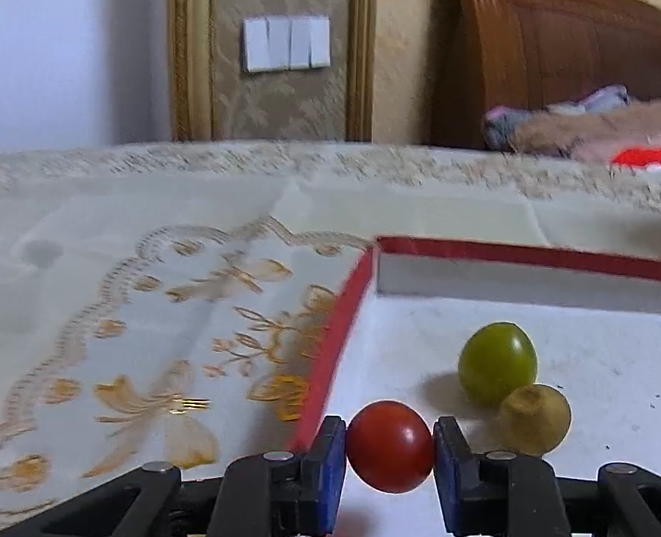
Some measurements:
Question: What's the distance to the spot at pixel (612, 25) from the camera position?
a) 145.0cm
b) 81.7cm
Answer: a

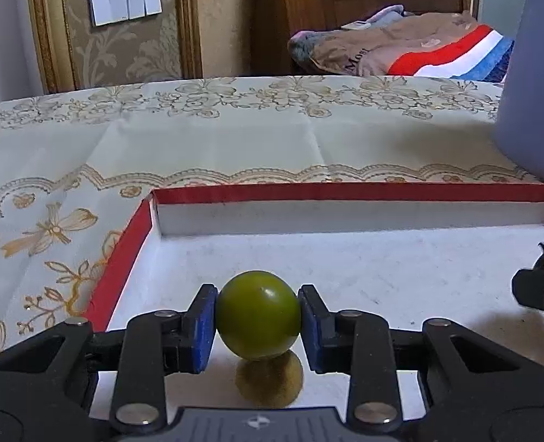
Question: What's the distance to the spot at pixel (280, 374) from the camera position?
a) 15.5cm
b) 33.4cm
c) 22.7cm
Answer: a

